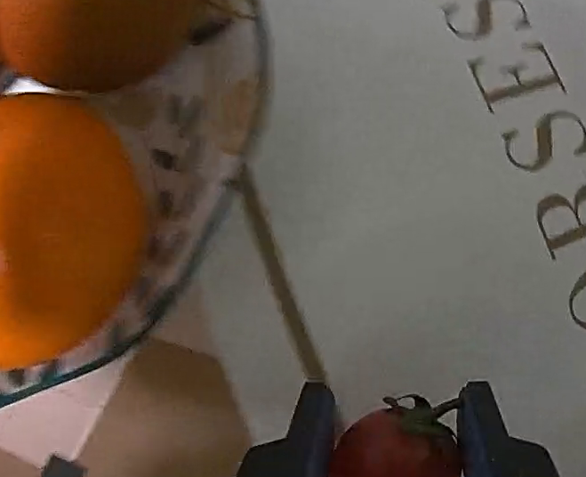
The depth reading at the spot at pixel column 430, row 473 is 10.7 cm.
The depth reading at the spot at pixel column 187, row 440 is 14.2 cm.
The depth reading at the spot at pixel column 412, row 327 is 14.3 cm.
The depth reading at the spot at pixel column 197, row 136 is 13.7 cm.
